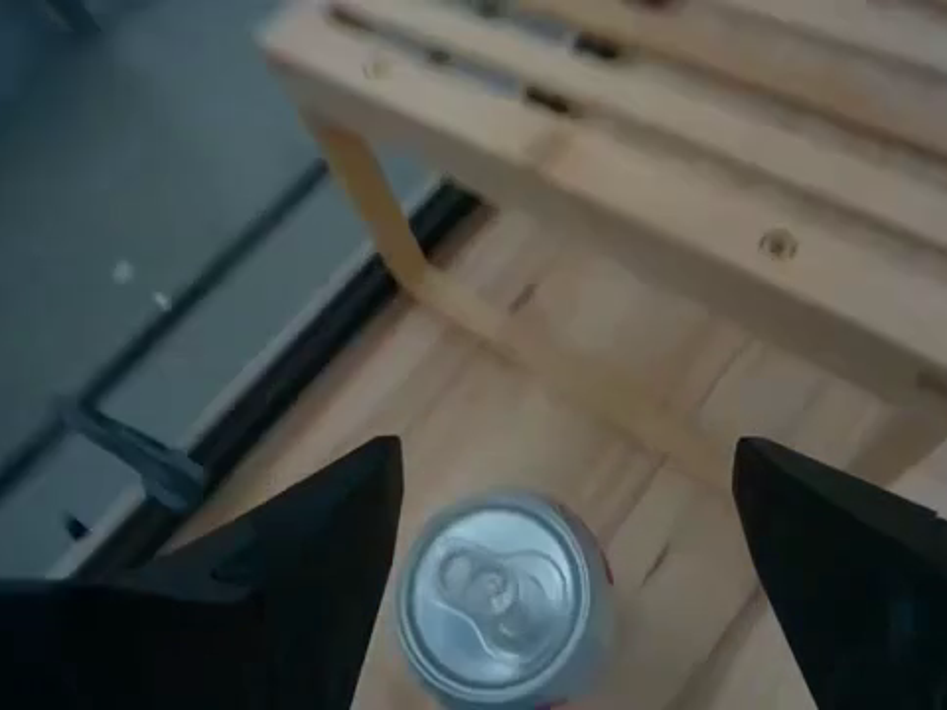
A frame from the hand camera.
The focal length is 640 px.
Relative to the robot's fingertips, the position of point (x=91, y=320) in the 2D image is higher.
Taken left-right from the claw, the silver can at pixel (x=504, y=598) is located 0.015 meters to the left.
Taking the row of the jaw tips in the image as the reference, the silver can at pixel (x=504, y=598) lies below it.
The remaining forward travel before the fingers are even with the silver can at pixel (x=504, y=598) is 0.039 meters.
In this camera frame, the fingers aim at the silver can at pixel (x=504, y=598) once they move down.
